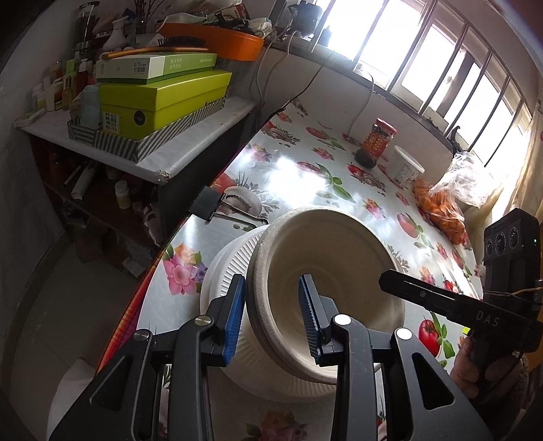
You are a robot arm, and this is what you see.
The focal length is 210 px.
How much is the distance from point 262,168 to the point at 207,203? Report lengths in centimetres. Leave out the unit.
12.8

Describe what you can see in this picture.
A large white bowl is tipped on its side over another white dish on a table with a floral and fruit-patterned covering, with black gripper fingers in front and a cluttered shelf holding a yellow-green box to the left.

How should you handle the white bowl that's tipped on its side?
Grip it firmly but gently by the rim, and keep it from rolling or knocking against anything.

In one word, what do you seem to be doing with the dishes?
Stacking

